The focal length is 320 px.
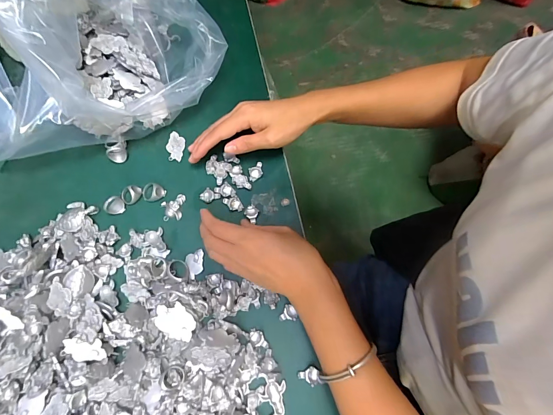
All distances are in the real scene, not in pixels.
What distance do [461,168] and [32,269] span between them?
111.4cm

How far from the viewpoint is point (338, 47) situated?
1.289 metres

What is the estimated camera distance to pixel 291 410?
32.0 cm

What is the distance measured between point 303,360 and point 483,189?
244 mm

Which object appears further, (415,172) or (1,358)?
(415,172)

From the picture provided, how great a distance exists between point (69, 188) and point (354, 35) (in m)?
1.310

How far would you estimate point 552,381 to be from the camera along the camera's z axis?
0.596 ft

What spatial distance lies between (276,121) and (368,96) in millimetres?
117

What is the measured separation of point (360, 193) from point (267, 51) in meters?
0.741

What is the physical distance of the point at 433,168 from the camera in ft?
3.737

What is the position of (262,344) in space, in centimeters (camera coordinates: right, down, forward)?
(-1.5, 14.6, 33.6)

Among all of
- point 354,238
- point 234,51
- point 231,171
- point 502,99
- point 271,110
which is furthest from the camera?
point 354,238

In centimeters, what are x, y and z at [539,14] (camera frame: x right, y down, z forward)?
(114.9, -84.5, 138.4)

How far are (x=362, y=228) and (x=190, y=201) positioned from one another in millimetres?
826

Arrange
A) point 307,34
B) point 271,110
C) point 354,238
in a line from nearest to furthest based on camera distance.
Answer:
1. point 271,110
2. point 354,238
3. point 307,34

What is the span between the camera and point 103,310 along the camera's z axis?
1.104ft

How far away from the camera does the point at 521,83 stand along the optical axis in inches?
10.46

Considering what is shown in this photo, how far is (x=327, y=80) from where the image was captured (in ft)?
4.180

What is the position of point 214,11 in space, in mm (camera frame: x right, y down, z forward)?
(-90, -283, 456)

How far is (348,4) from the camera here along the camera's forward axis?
1.428m

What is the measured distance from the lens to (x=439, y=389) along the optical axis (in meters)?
0.359

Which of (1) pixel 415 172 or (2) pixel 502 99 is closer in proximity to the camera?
(2) pixel 502 99

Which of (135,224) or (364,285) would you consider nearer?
(135,224)
